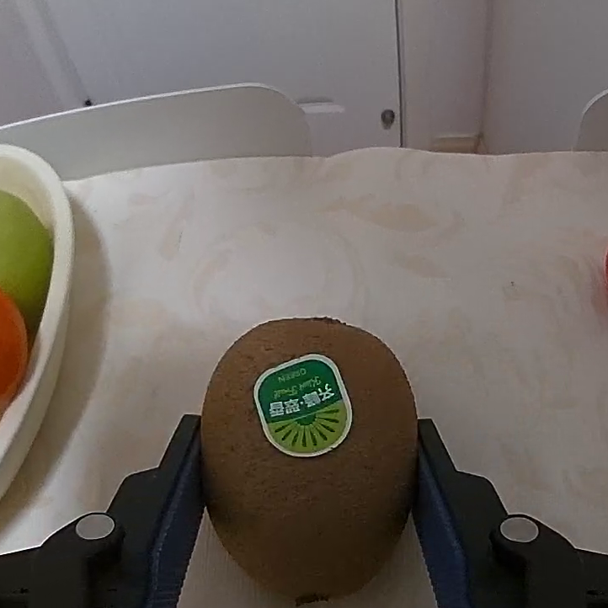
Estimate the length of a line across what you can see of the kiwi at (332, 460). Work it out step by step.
Real span ≈ 4.1 cm
Opposite edges: (202, 460), (415, 460)
Apparent span = 415 - 202 = 213 px
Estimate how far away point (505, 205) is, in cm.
16.8
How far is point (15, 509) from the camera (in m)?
0.126
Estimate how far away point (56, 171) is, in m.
0.199
